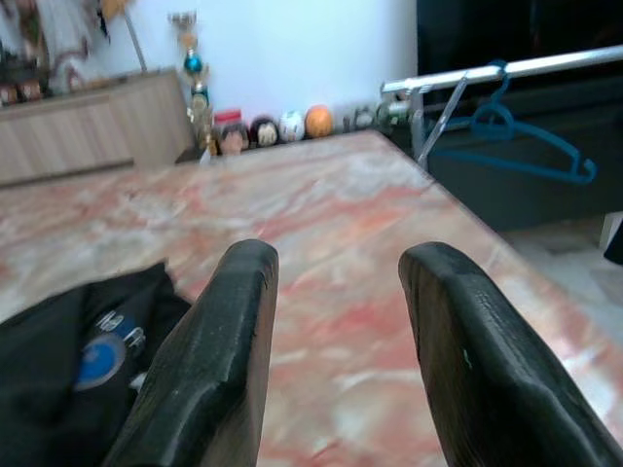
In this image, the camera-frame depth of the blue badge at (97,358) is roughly 264 millimetres.
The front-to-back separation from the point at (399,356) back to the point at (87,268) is 211 millimetres.
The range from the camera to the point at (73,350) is 261 millimetres.
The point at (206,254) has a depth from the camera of 488 millimetres.
